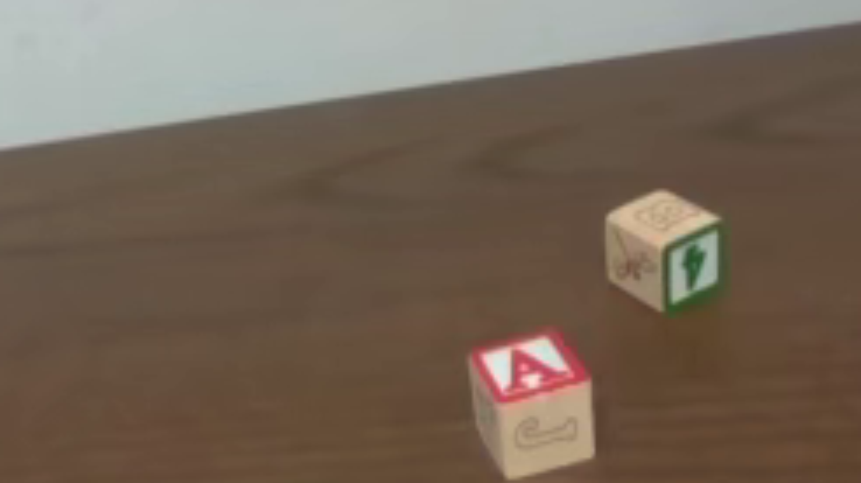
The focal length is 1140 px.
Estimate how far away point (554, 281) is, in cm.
43.8
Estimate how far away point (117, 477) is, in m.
0.38
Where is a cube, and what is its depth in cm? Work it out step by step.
Position in the image: (530, 372)
Edges: (518, 338), (550, 467)
Size in the image = sqrt((550 - 518)^2 + (467 - 338)^2) = 133 px
Real size: about 4.0 cm
Depth = focal length * real size / size in the image = 1140 * 4.0 / 133 = 34.3 cm
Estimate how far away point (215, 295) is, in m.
0.47
